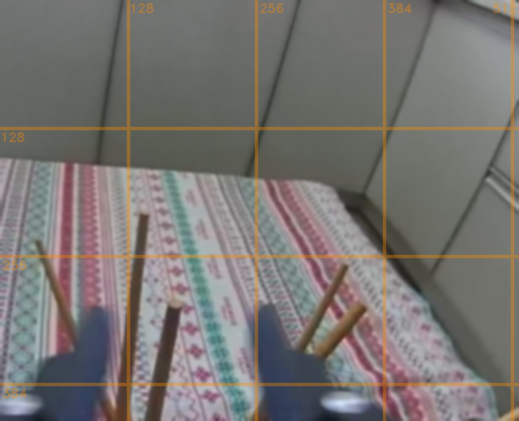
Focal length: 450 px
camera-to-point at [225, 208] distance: 65 centimetres
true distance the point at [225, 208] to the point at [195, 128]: 52 centimetres
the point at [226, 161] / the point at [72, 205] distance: 68 centimetres
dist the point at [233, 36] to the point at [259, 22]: 7 centimetres
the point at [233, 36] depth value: 100 centimetres
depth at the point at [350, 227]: 70 centimetres
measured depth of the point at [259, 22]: 100 centimetres
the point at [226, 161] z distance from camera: 120 centimetres
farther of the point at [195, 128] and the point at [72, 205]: the point at [195, 128]
